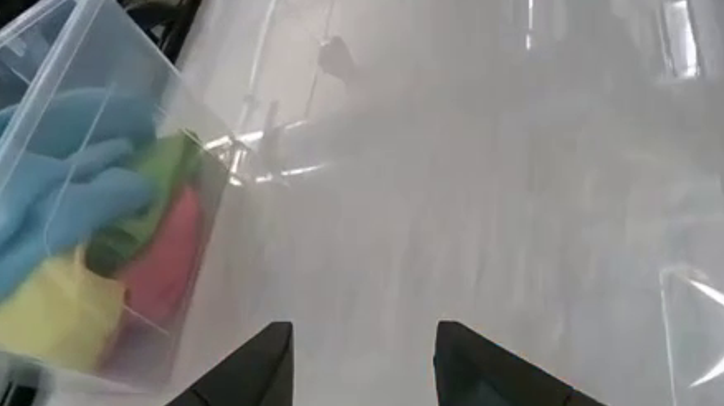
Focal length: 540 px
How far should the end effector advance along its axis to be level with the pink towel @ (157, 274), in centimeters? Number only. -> 22.7
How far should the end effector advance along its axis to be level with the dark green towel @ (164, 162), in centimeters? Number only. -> 26.5
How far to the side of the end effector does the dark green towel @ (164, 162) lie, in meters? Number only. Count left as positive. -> 0.117
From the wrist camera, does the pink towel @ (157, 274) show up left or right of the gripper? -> left
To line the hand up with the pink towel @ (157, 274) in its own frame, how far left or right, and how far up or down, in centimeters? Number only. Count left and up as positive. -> 11.7, -7.5
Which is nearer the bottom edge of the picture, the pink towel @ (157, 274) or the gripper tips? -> the gripper tips
